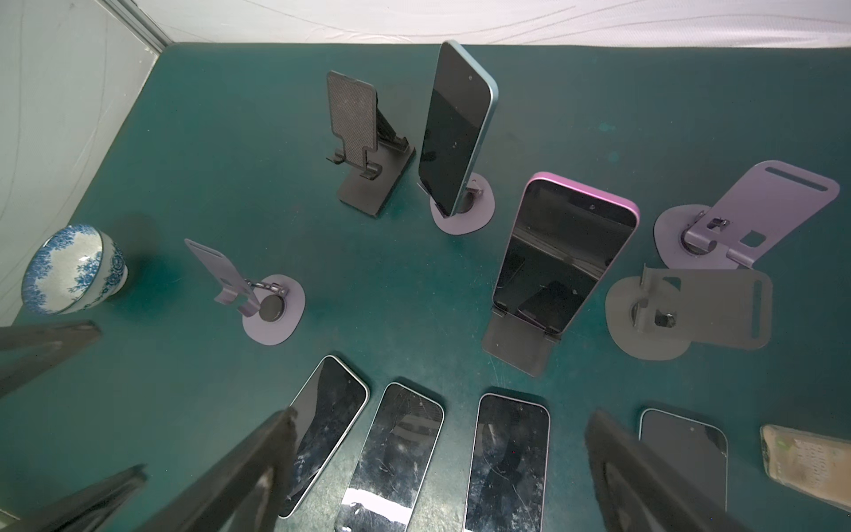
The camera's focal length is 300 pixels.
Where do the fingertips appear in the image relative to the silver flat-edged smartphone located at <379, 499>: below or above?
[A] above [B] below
[A]
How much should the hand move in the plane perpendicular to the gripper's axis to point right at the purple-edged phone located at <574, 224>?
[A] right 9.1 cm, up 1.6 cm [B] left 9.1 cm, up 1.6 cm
[A]
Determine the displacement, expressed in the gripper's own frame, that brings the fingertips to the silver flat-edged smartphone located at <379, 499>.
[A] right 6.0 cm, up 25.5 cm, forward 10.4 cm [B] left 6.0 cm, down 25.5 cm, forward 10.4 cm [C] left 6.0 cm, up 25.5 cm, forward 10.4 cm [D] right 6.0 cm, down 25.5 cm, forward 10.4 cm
[B]
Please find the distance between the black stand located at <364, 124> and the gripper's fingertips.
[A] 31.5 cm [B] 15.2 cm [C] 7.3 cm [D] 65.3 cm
[A]
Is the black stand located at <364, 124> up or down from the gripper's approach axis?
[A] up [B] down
[A]
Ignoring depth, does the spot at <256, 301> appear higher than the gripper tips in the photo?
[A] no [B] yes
[B]
